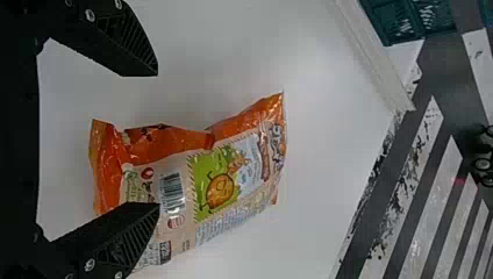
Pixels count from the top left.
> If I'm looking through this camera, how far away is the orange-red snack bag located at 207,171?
~23.5 centimetres.
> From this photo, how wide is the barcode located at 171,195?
~2.0 centimetres.
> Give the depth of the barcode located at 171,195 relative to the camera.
~22.1 centimetres.
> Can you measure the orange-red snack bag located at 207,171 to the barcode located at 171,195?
~3.8 centimetres.
